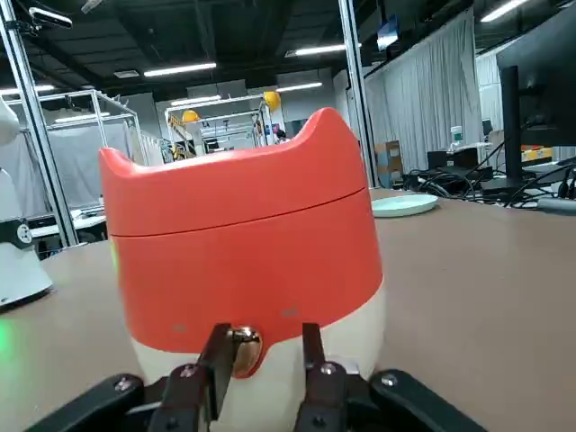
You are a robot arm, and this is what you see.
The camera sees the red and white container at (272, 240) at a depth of 0.162 meters.
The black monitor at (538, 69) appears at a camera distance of 0.911 meters.
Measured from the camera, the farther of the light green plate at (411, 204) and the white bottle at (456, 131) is the white bottle.
